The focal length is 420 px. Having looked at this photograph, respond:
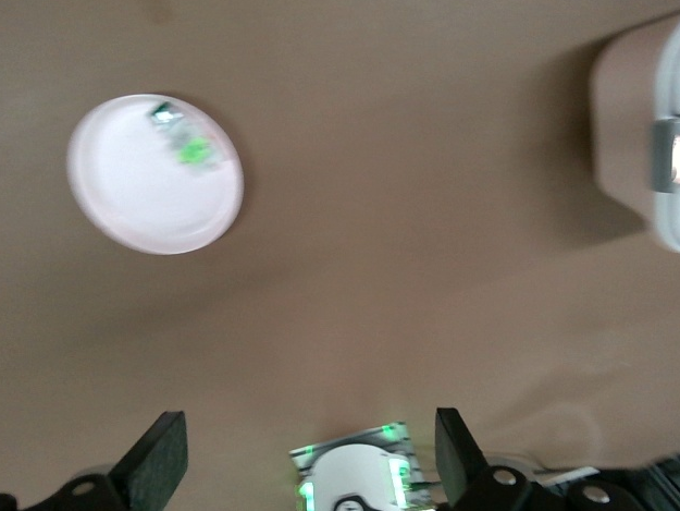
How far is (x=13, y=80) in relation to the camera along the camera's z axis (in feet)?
1.468

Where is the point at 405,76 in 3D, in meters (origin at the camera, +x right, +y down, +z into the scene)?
(0.073, -0.200, 0.472)

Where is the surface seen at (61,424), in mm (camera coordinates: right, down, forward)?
(-426, 258, 637)

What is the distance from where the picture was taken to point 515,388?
2.196 ft

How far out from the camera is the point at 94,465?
2.216ft

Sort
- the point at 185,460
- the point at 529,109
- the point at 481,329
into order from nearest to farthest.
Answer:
the point at 185,460 → the point at 529,109 → the point at 481,329

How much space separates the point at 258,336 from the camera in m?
0.597

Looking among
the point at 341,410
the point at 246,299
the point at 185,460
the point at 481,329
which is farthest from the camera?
the point at 341,410

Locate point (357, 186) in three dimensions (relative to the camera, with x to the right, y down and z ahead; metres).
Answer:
(0.021, -0.084, 0.520)

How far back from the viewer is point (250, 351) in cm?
60.6

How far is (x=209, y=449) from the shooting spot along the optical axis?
67.7 cm

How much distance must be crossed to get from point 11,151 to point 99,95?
0.125m

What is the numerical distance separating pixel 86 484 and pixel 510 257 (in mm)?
559

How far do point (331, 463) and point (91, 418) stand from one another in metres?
0.376

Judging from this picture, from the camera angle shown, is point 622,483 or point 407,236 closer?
point 407,236

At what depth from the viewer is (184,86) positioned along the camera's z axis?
462mm

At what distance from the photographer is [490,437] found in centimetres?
71.0

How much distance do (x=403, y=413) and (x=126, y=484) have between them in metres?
0.616

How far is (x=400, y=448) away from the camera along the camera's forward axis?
2.308 feet

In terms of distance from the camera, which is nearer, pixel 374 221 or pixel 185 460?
pixel 185 460

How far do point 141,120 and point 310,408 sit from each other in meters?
0.466

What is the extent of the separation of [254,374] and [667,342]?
0.644 m
